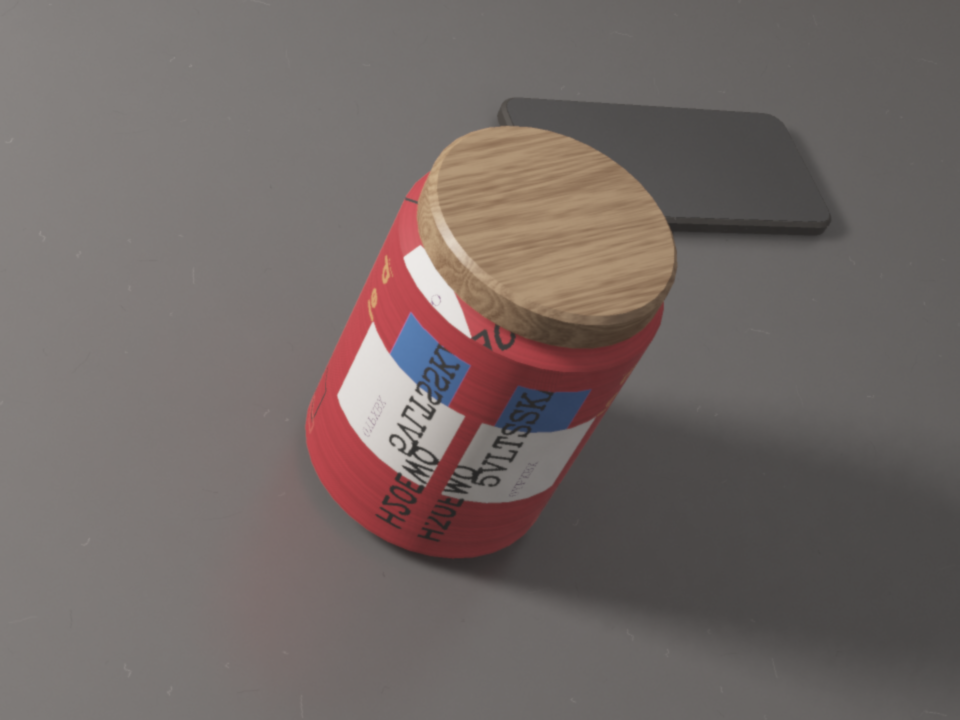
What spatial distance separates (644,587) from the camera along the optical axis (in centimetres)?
68.3

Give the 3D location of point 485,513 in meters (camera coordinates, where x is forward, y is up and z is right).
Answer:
(0.635, -0.051, 0.002)

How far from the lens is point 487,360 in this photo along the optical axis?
580 millimetres

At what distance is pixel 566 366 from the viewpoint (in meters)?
0.582

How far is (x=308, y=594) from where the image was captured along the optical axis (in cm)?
63.0

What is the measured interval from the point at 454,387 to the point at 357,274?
151 millimetres

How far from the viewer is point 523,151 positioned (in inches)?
23.99

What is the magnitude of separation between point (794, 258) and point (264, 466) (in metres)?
0.283

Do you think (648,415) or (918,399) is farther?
(918,399)

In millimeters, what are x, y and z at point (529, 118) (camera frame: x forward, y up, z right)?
(815, 102, 21)

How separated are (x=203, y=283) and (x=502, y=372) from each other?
16.4 centimetres

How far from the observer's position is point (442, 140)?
2.622 ft

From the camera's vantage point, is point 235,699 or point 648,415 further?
point 648,415

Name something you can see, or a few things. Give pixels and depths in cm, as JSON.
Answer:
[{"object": "jar", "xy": [489, 340], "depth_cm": 57.7}]

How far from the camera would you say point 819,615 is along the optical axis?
0.704 metres

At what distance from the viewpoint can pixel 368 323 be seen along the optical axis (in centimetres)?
61.4

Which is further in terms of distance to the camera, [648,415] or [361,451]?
[648,415]

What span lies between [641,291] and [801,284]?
25.2cm
